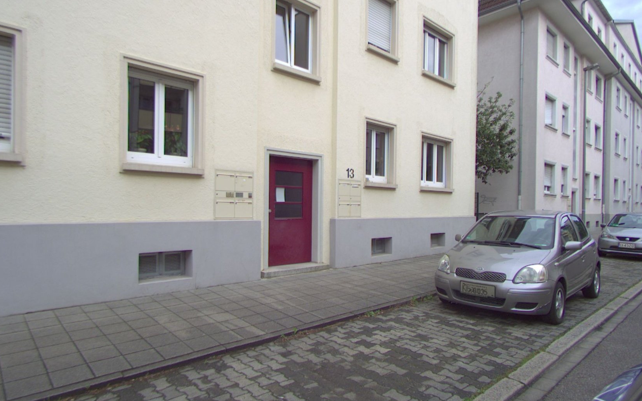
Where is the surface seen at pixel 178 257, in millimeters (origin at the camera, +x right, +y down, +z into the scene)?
(-2270, 871, 5980)

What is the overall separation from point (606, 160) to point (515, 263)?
87.8ft

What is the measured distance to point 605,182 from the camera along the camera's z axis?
1039 inches

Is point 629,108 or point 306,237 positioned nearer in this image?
point 306,237

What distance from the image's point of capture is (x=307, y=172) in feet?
26.7

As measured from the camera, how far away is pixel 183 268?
6023 mm

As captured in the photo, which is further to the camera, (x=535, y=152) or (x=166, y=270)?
(x=535, y=152)

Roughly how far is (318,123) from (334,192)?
4.79ft

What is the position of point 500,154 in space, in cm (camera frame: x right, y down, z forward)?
(831, -206, 1851)

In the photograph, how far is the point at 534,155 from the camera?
17675 millimetres

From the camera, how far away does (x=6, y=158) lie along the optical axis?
169 inches

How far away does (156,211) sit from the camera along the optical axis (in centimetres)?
559

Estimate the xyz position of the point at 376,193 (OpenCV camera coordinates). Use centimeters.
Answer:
(130, -15, 927)

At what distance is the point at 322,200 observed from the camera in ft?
26.9

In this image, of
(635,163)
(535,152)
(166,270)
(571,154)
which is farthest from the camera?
(635,163)

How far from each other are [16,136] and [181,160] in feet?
7.18

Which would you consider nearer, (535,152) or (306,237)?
(306,237)

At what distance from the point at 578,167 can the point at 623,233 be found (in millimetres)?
11480

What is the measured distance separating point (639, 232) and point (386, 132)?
8.88 metres

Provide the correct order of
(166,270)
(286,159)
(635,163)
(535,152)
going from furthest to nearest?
1. (635,163)
2. (535,152)
3. (286,159)
4. (166,270)

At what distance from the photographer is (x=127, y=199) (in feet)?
17.4

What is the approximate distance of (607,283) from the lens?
27.2 ft

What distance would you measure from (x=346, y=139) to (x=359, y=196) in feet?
4.23
